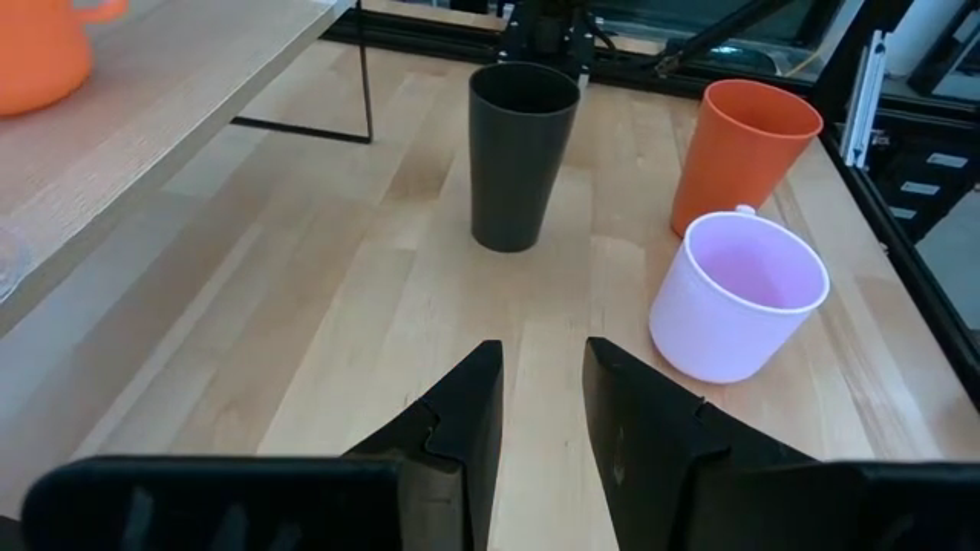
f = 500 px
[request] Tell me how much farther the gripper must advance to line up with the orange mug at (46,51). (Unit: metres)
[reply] 0.152 metres
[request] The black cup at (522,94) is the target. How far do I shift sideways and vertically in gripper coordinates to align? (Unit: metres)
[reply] right by 0.010 metres, up by 0.061 metres
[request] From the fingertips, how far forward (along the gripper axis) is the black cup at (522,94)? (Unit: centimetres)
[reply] 30.2 centimetres
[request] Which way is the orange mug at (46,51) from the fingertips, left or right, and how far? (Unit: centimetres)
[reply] left by 21.7 centimetres
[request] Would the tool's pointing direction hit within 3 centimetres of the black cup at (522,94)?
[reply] no
